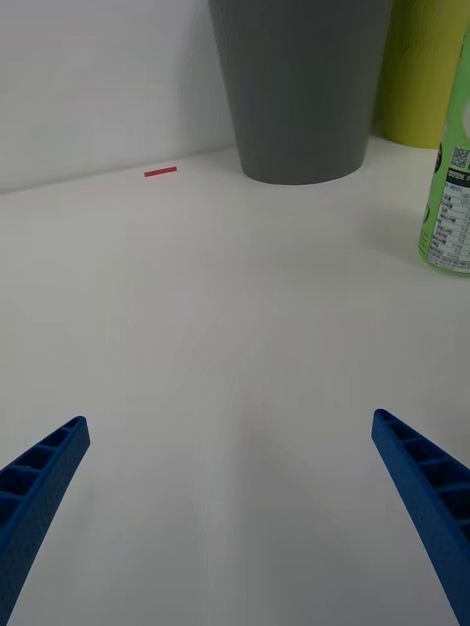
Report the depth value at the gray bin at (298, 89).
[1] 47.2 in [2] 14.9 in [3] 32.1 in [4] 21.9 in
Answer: [2] 14.9 in
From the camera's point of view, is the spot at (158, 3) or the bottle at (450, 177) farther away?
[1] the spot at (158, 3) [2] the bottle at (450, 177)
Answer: [1] the spot at (158, 3)
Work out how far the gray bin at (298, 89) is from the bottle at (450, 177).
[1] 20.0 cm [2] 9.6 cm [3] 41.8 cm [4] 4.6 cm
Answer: [1] 20.0 cm
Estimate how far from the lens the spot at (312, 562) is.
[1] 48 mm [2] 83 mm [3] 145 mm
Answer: [3] 145 mm
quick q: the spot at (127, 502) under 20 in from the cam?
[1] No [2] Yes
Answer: [2] Yes
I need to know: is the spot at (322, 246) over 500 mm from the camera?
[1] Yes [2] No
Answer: [2] No
